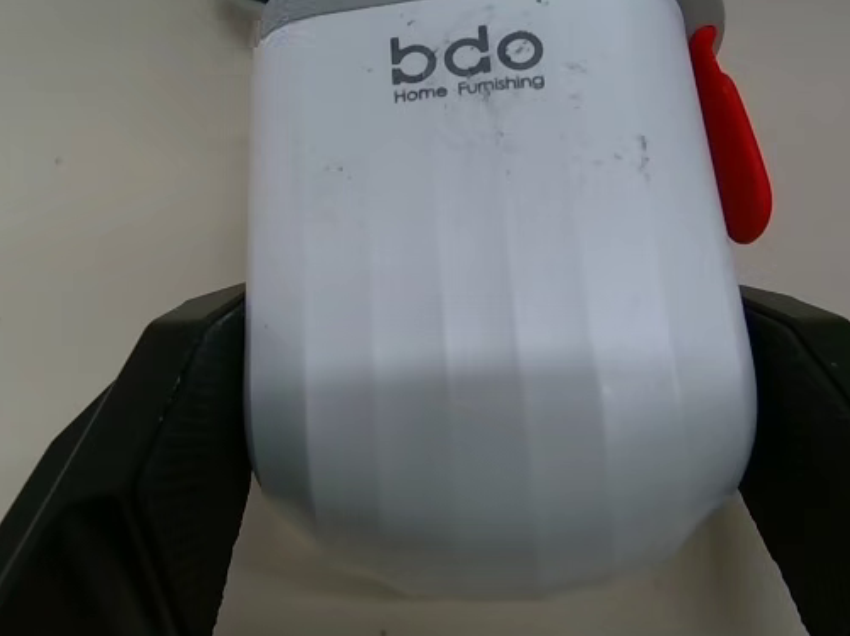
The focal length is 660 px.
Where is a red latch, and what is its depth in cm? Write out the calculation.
Position in the image: (728, 138)
Endpoints: (710, 27), (756, 240)
Size in the image = sqrt((756 - 710)^2 + (240 - 27)^2) = 218 px
Real size: about 3.3 cm
Depth = focal length * real size / size in the image = 660 * 3.3 / 218 = 10.0 cm
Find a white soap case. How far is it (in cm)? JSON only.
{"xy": [492, 301], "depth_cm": 7.4}
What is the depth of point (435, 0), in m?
0.090
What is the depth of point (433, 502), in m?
0.071
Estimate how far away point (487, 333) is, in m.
0.072
